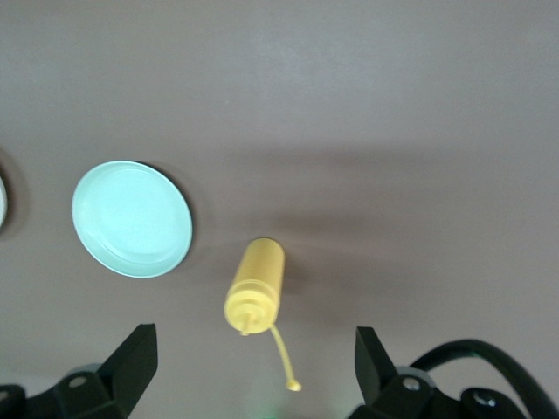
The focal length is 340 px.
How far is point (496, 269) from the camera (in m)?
0.527
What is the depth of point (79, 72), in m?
0.498
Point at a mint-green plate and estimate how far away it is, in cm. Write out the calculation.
Location: (131, 214)
Edge pixels: (86, 173), (177, 265)
Apparent size = √((177 − 86)² + (265 − 173)²) = 129 px
Real size ≈ 20.1 cm
Distance from the camera = focal length × real size ÷ apparent size = 340 × 20.1 ÷ 129 = 53.0 cm
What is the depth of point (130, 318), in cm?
63.0
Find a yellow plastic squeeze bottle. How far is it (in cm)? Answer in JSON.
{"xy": [251, 307], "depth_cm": 39.5}
